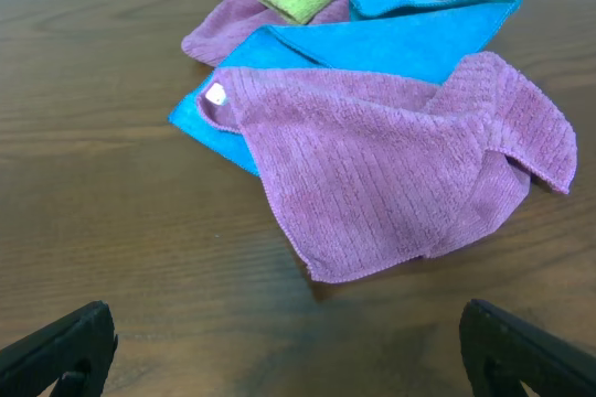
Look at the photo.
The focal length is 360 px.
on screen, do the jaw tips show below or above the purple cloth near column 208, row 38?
Below.
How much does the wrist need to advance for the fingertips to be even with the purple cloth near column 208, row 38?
0.338 m.
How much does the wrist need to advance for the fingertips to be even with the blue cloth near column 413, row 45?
0.256 m.
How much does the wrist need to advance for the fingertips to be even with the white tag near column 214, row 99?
0.230 m.
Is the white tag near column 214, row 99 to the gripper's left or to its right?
Left.
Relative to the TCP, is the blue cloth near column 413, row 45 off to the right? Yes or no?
Yes.
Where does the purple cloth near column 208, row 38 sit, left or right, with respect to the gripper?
Left.
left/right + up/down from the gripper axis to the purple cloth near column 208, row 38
Left by 0.079 m; up by 0.068 m.
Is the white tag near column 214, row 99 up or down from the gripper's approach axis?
Up.
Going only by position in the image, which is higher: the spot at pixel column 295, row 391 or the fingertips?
The fingertips.
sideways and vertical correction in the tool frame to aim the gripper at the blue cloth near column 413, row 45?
Right by 0.110 m; up by 0.063 m.
